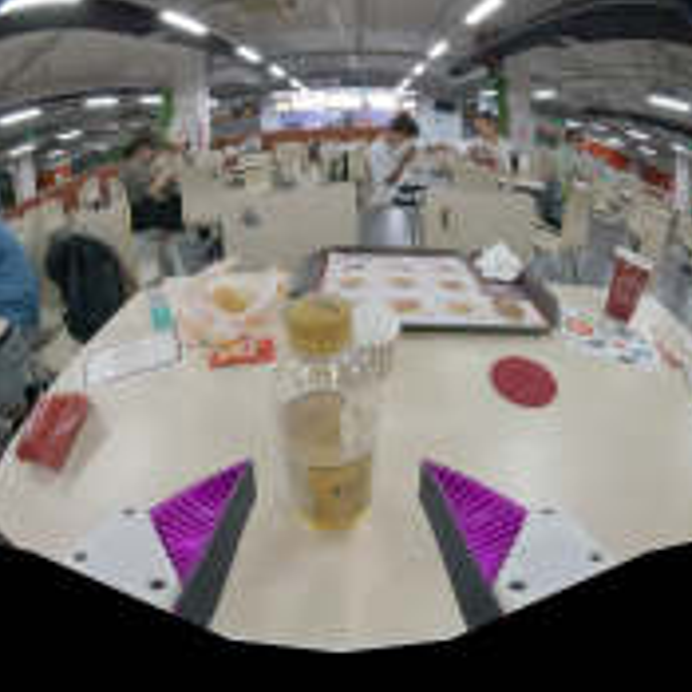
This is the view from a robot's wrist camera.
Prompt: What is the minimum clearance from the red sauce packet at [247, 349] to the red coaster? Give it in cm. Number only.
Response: 26.7

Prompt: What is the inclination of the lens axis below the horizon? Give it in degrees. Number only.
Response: 36

